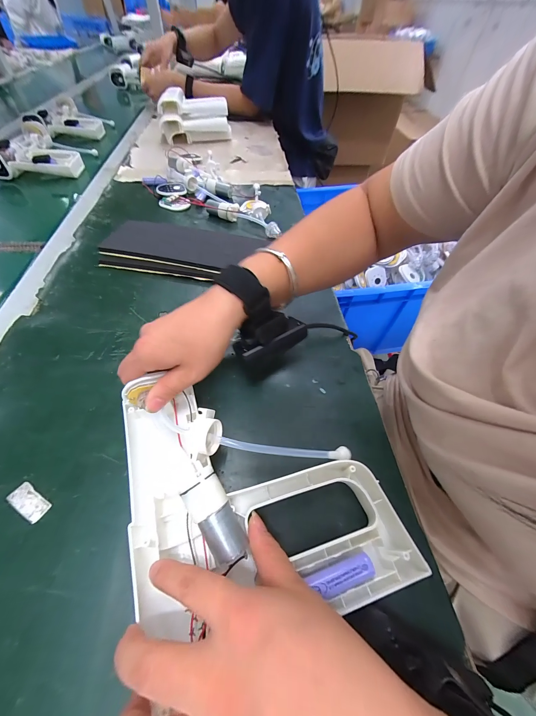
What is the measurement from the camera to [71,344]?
28.9 centimetres

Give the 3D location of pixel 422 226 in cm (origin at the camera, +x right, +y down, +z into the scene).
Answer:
(13.2, -11.3, 22.4)

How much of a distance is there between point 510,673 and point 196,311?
18.76 inches

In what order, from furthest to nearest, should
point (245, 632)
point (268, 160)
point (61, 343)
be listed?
1. point (268, 160)
2. point (61, 343)
3. point (245, 632)

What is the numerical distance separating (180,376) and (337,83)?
1.508m

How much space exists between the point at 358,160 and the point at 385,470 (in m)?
2.136

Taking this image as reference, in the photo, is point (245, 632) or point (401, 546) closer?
point (245, 632)

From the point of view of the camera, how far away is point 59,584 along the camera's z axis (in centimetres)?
17.8

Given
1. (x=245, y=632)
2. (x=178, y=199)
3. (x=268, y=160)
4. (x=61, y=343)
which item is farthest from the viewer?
(x=268, y=160)

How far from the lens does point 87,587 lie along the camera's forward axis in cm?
17.8

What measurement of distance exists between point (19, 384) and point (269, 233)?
0.402m

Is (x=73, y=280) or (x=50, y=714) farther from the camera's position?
(x=73, y=280)

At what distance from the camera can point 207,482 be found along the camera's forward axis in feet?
0.564

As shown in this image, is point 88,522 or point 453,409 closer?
point 453,409

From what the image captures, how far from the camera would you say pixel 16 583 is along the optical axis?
17.8 cm

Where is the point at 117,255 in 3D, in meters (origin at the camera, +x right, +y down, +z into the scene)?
(-0.228, -0.155, 0.387)

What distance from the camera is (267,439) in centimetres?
25.1

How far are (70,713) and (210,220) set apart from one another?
58.5 centimetres

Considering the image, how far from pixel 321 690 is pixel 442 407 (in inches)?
6.21

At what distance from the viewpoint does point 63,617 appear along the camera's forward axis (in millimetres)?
170

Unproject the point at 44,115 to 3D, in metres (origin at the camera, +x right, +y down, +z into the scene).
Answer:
(-0.592, -0.640, 0.673)

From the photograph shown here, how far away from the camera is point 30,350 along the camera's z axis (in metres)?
0.279

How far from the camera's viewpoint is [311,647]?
0.113 m
